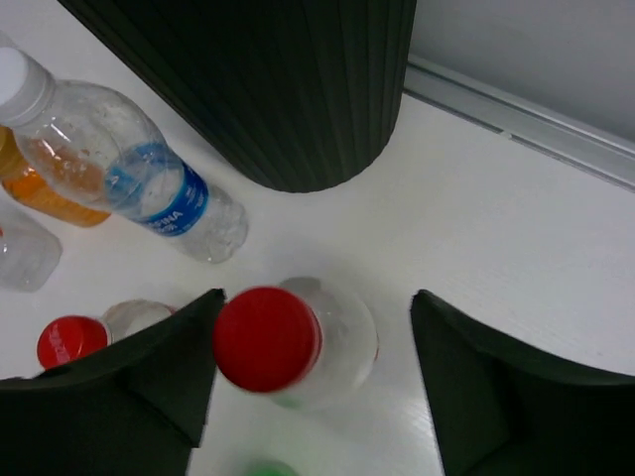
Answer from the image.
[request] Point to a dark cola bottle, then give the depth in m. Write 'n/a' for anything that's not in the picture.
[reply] n/a
